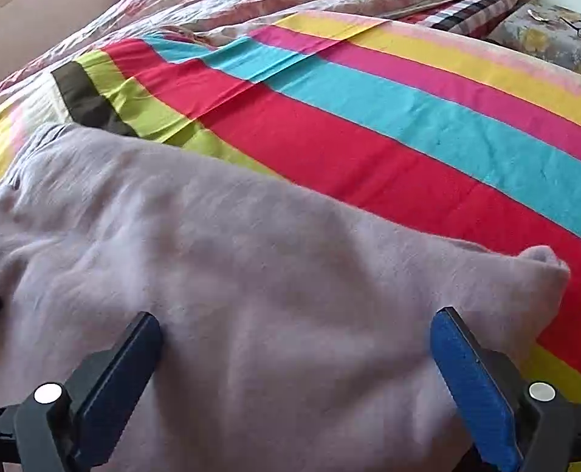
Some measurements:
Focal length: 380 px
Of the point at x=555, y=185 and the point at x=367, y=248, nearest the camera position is the point at x=367, y=248.
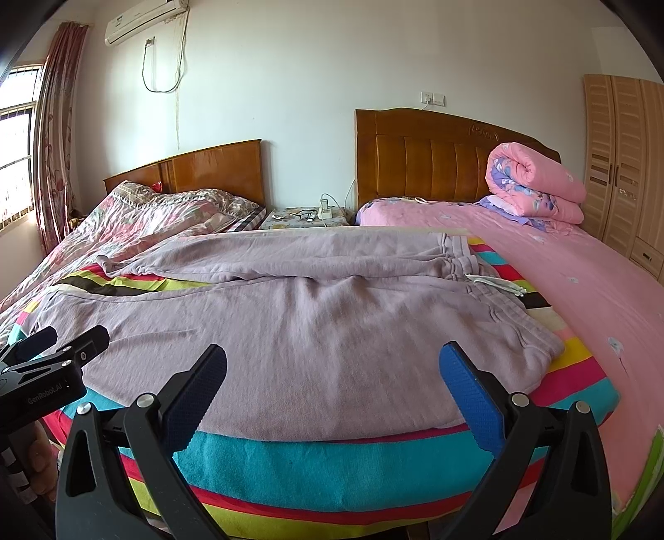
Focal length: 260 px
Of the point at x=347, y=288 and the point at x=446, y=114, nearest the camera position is the point at x=347, y=288.
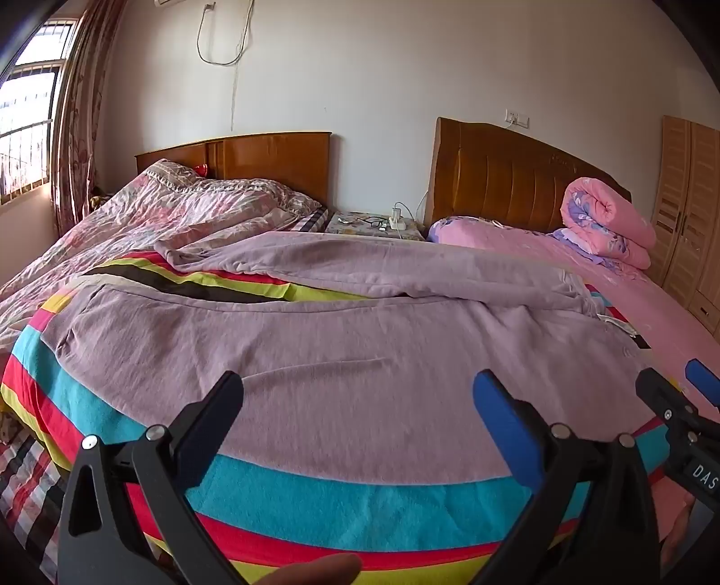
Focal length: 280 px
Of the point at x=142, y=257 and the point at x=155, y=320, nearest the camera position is the point at x=155, y=320.
